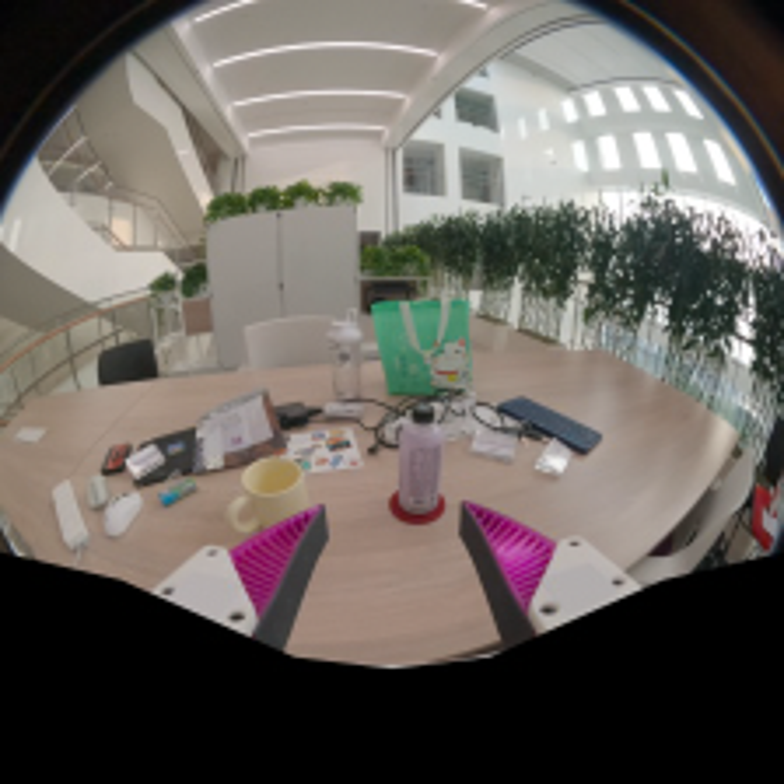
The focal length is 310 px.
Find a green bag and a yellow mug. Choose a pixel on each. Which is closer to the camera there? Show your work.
Green bag: pixel (421, 344), depth ≈ 78.1 cm
Yellow mug: pixel (278, 502), depth ≈ 36.8 cm
Depths: 36.8 < 78.1
Answer: yellow mug
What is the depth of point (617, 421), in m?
0.692
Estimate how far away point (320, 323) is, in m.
1.189
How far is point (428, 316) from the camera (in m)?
0.753
